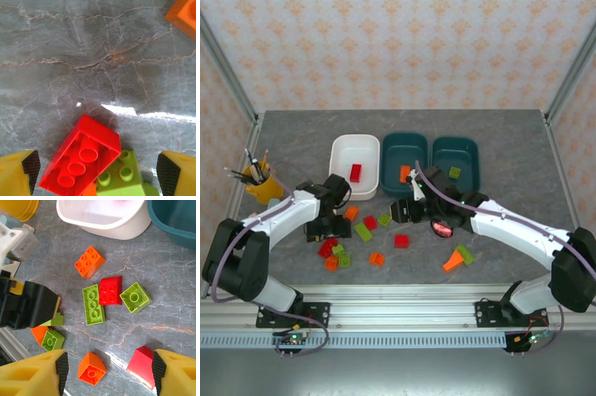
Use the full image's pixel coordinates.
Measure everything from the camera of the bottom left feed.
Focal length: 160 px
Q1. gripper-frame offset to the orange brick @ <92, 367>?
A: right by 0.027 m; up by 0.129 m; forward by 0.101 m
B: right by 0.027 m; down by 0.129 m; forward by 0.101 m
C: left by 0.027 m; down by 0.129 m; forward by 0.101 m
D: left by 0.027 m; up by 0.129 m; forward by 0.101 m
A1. C

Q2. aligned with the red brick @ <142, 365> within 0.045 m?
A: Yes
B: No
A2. B

